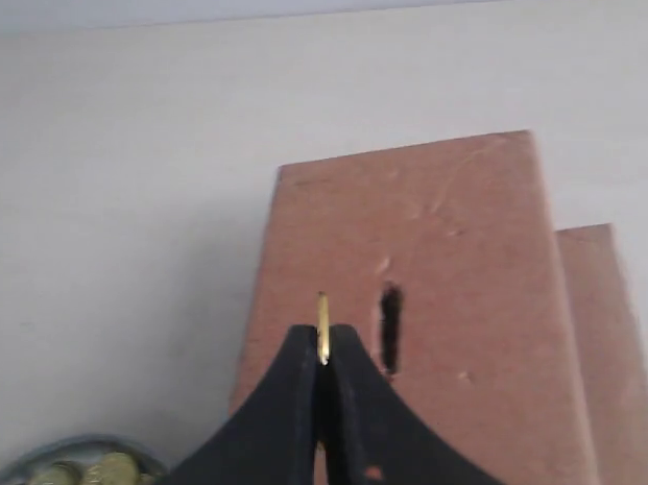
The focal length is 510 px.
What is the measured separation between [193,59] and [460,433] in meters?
0.492

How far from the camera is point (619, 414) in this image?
10.55 inches

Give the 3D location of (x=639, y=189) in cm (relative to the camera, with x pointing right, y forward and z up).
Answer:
(20.2, 33.4, 3.4)

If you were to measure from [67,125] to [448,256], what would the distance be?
1.580 feet

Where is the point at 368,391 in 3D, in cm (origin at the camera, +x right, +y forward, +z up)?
(0.8, 8.8, -2.5)

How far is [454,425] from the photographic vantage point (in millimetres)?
189

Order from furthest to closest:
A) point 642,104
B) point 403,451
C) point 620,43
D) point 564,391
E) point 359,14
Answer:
point 359,14 → point 620,43 → point 642,104 → point 564,391 → point 403,451

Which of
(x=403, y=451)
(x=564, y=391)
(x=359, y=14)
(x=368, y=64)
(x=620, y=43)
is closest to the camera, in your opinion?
(x=403, y=451)

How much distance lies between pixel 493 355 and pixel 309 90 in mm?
341

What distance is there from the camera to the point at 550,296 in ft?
0.669

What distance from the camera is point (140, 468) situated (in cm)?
31.0

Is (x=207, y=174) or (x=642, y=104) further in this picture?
(x=207, y=174)

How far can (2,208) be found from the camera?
0.502m

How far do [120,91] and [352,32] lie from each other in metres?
0.261

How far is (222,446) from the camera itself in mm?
71

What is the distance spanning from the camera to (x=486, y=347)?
20.0 cm

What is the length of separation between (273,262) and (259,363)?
0.164 ft

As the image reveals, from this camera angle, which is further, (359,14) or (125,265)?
(359,14)

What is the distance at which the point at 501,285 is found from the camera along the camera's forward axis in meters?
0.212

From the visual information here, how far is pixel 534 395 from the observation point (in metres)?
0.187

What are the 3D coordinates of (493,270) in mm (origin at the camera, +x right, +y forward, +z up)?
(70, 216, -12)

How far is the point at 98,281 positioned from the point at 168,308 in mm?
76

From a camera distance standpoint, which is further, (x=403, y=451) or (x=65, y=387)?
(x=65, y=387)
